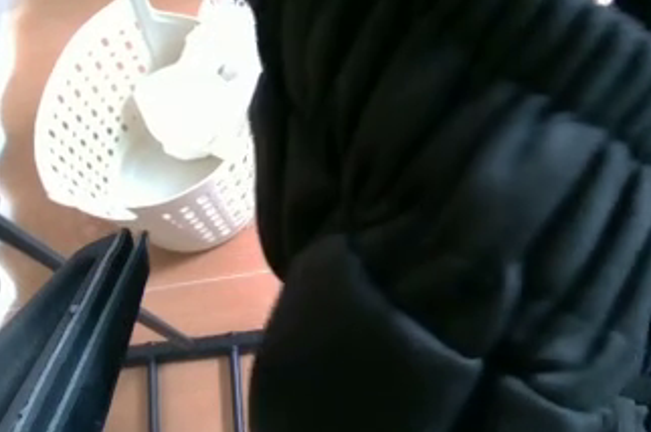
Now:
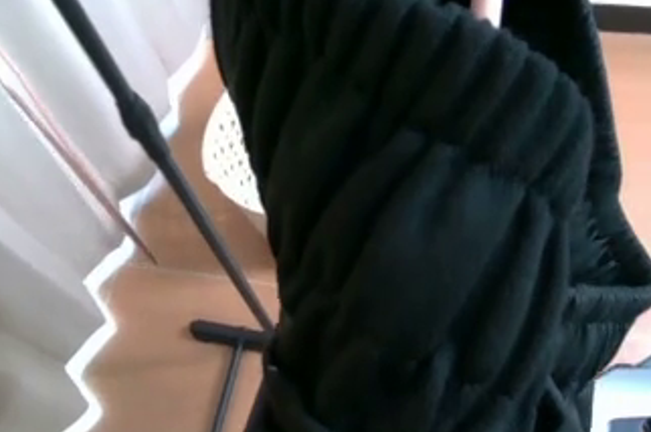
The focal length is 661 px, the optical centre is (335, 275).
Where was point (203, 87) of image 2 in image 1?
[21, 88]
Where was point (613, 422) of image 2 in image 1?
hidden
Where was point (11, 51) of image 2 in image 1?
out of view
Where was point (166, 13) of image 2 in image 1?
out of view
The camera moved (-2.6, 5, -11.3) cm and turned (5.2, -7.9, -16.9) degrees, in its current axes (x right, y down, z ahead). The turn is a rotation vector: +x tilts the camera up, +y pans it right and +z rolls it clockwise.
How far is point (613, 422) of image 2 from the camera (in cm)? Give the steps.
Match in image 1: hidden, so can't triangulate
Estimated depth ≈ 104.9 cm
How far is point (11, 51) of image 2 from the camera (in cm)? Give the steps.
Match in image 1: out of view, so can't triangulate
Estimated depth ≈ 111.8 cm
